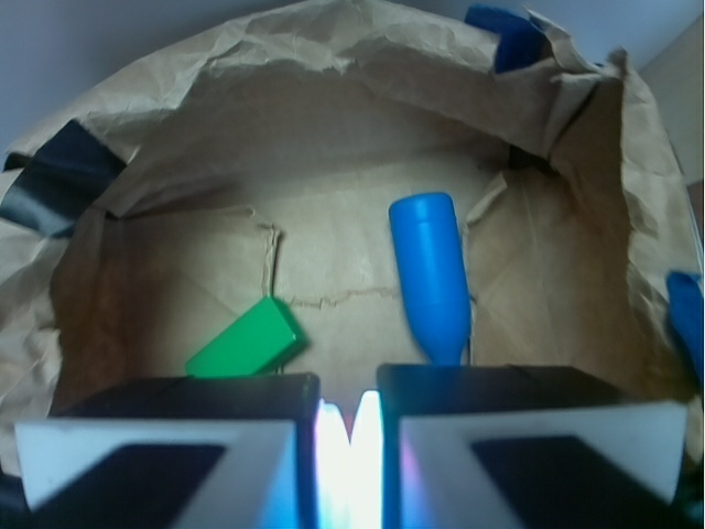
| the blue bottle toy located at x=430, y=277 depth estimate (inches) | 7.1 |
| the green block located at x=248, y=343 depth estimate (inches) | 7.2 |
| the point at x=512, y=111 depth estimate (inches) | 5.6 |
| the brown paper bag located at x=332, y=45 depth estimate (inches) | 5.2 |
| the point at x=357, y=274 depth estimate (inches) | 8.2 |
| the point at x=529, y=109 depth estimate (inches) | 5.4 |
| the point at x=53, y=334 z distance from camera (inches) | 4.5 |
| the point at x=345, y=241 camera depth (inches) | 8.3 |
